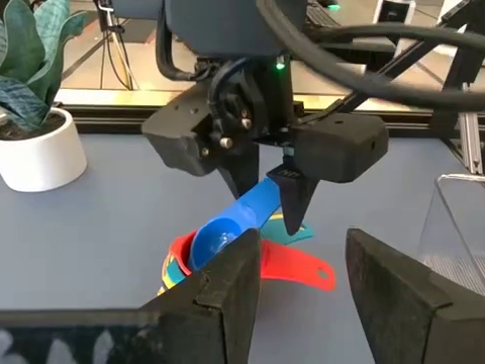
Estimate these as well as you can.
Q: Along the approach axis, how far is the red measuring cup at <288, 264> ahead of the jaws? Reply in plain English.
A: Still 0.131m.
Q: In the camera on the hand, the red measuring cup at <288, 264> is how much up or down from the gripper center line? Reply in plain English.
A: Target offset 0.096m down.
